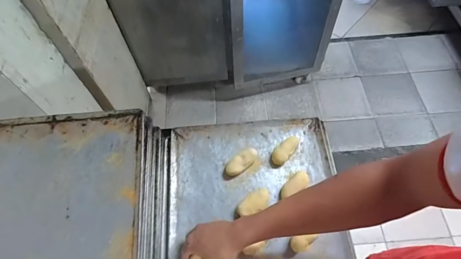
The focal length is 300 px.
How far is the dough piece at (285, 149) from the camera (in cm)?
63.6
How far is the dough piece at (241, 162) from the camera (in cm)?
62.6
